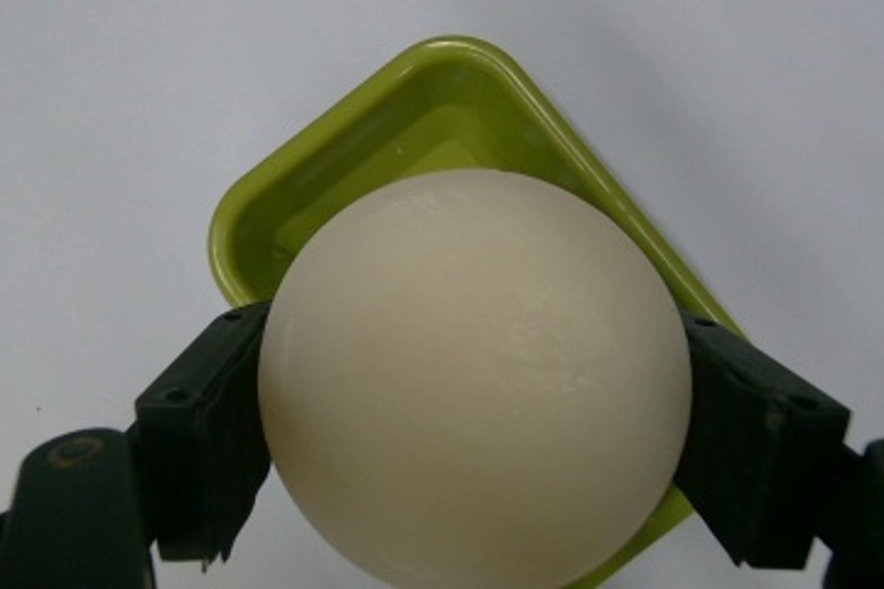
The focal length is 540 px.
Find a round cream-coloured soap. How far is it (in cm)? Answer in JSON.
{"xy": [475, 361], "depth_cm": 7.2}
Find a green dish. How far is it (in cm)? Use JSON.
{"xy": [448, 109], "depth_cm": 14.7}
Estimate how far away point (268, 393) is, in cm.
7.9
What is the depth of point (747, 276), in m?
0.155
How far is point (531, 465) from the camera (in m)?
0.072
